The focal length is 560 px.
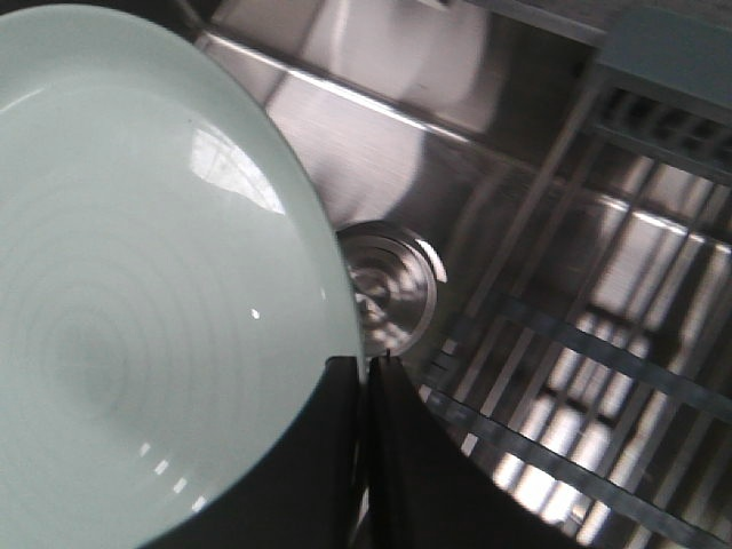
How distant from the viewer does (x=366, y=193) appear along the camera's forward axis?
520 millimetres

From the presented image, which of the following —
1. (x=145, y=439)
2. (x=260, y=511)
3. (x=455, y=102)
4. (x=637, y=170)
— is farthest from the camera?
(x=455, y=102)

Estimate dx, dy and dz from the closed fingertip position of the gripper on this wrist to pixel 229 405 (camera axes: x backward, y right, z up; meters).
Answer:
(-0.029, -0.036, -0.008)

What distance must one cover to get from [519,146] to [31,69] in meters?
0.363

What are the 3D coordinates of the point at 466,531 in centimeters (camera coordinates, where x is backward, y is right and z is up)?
(-6.2, 1.1, -2.9)

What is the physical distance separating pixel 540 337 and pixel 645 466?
0.091 metres

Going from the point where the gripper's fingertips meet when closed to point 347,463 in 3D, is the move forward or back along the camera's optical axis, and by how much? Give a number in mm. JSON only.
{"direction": "back", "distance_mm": 41}

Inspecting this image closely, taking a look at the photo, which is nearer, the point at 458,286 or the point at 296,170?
the point at 296,170

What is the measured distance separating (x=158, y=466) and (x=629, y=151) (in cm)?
31.3

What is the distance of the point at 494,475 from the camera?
37.0 cm

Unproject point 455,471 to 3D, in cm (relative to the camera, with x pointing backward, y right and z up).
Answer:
(-7.6, 1.2, -2.8)

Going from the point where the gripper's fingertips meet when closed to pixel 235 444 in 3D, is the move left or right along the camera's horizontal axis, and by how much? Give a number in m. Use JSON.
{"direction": "left", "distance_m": 0.034}

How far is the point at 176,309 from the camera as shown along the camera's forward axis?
155 mm

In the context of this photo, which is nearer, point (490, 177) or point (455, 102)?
point (455, 102)

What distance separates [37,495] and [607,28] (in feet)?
1.034

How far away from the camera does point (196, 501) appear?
15.0 cm

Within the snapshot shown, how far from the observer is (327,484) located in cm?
7.2

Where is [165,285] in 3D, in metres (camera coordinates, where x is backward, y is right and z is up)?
(-0.156, -0.055, -0.007)

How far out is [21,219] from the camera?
169 mm

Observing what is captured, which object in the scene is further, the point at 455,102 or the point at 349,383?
the point at 455,102

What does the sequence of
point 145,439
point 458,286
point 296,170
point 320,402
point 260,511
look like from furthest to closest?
point 458,286
point 145,439
point 296,170
point 320,402
point 260,511

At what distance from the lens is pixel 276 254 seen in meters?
0.145

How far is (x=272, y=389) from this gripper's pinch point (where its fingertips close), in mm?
34

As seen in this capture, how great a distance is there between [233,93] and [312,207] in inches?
1.28

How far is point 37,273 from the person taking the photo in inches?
6.61

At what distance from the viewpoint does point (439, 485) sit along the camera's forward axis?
7.2 centimetres
